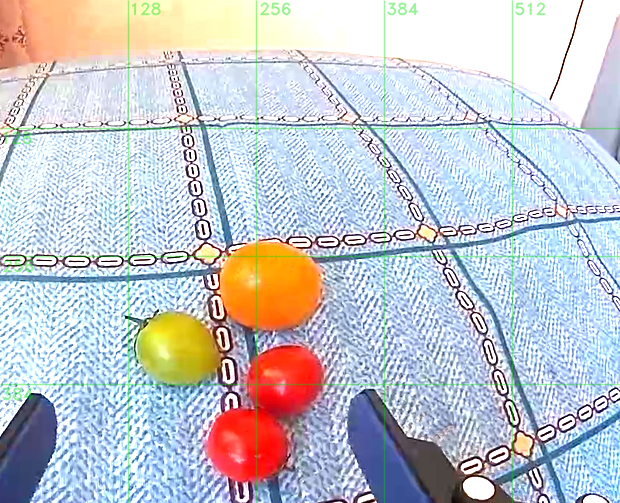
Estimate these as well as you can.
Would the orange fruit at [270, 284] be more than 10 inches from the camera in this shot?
no
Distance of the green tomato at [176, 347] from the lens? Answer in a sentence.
Looking through the camera, the green tomato at [176, 347] is about 6.1 inches away.
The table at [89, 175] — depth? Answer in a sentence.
The photo places the table at [89, 175] at a depth of 9.3 inches.
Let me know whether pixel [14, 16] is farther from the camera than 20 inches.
yes
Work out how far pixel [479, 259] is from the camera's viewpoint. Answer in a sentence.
The estimated depth of pixel [479, 259] from the camera is 10.0 inches.
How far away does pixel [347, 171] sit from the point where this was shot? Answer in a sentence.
The z-distance from the camera to pixel [347, 171] is 11.1 inches.
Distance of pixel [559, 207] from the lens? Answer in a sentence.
The distance between the lens and pixel [559, 207] is 11.9 inches.
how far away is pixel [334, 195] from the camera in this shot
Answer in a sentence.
From where the picture was taken, pixel [334, 195] is about 10.4 inches away.
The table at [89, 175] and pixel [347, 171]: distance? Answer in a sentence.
Measured point to point, the table at [89, 175] and pixel [347, 171] are 6.2 inches apart.
